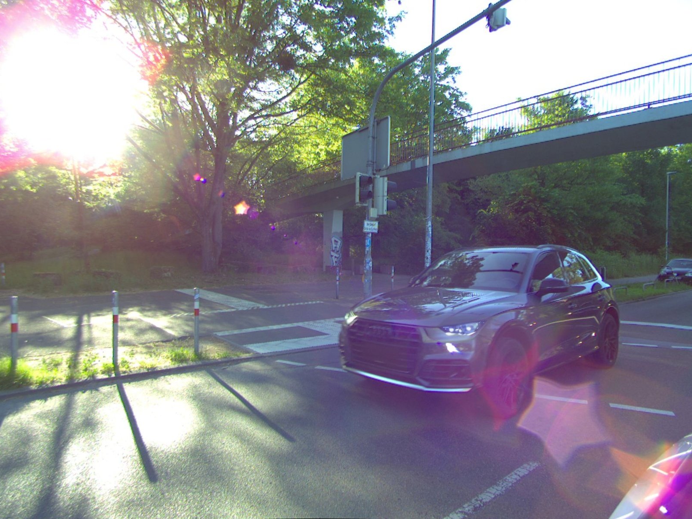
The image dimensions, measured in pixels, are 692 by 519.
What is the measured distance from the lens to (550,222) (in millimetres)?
21564

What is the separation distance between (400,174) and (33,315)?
16451mm

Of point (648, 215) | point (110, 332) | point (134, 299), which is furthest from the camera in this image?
point (648, 215)

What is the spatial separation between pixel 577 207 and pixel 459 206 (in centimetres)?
1978

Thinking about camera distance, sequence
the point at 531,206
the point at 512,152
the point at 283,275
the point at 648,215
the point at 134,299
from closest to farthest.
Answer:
1. the point at 134,299
2. the point at 512,152
3. the point at 283,275
4. the point at 531,206
5. the point at 648,215

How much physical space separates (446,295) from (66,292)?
12362 mm

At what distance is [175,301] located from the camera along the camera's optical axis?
37.2ft

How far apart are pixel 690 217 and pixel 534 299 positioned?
190 ft

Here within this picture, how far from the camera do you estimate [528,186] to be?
78.1 feet

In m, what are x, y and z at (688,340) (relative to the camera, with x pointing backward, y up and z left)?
(-7.95, -1.36, -5.97)

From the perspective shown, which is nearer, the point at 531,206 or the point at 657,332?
the point at 657,332

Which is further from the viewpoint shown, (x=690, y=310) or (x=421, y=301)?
(x=690, y=310)

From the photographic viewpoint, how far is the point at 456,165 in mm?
19464

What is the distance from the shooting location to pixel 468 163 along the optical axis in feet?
62.8

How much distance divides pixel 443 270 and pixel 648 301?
1258 cm

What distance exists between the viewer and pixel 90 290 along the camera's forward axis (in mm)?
13032

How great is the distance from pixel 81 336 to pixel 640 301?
1670 cm

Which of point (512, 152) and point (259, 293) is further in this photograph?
point (512, 152)

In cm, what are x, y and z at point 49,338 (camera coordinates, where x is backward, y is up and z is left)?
(-682, -127, 491)

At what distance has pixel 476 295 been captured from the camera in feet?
15.1

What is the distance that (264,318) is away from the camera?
924 cm

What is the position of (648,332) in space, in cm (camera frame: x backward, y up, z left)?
(-891, -139, -596)

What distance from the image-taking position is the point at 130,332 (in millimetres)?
7577
